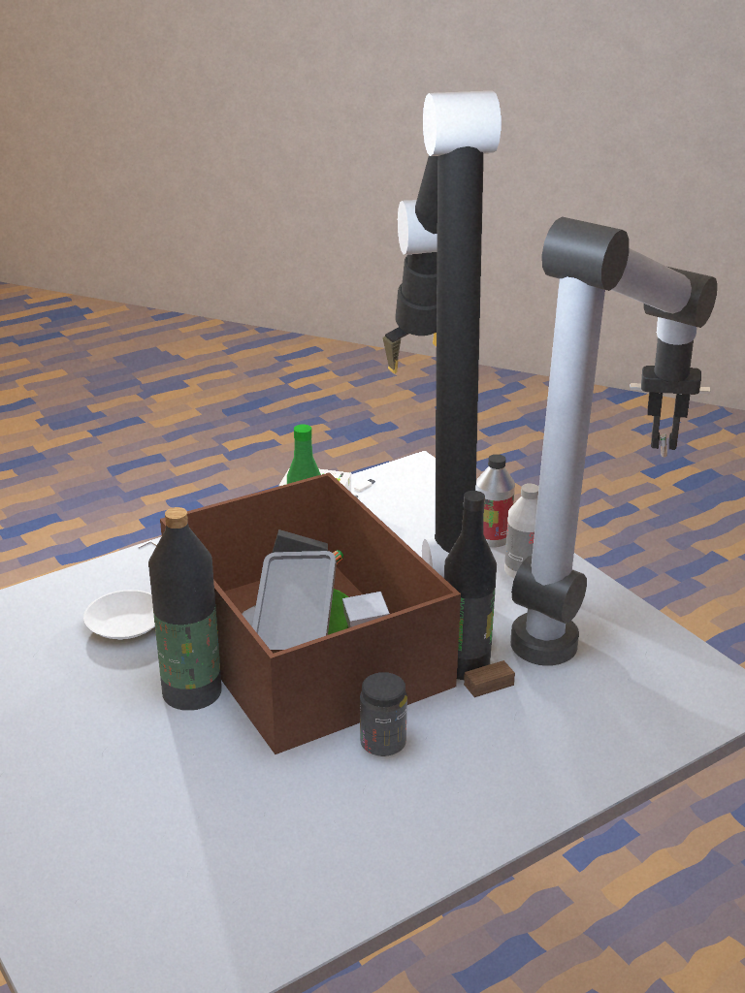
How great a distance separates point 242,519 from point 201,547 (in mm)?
301

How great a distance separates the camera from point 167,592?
169.1 cm

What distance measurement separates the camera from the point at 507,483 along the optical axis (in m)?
2.12

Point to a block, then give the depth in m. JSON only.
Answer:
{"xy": [489, 679], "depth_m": 1.823}

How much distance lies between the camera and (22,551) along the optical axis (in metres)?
3.70

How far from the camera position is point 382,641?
5.649 feet

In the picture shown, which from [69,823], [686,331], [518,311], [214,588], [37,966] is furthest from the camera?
[518,311]

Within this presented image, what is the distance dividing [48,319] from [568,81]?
7.803 ft

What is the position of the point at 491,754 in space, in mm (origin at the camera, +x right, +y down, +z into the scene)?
(166, 360, 1719)

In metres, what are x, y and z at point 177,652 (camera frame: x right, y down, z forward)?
(-0.276, 0.220, 1.742)

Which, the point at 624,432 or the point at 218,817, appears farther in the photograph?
the point at 624,432

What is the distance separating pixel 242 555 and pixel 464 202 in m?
0.70

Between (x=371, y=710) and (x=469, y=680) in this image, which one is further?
(x=469, y=680)

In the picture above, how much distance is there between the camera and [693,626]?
133.40 inches

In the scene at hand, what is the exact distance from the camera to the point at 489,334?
4774mm

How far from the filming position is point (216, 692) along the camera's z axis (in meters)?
1.81

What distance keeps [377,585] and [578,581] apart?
0.33m

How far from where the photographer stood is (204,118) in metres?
4.80
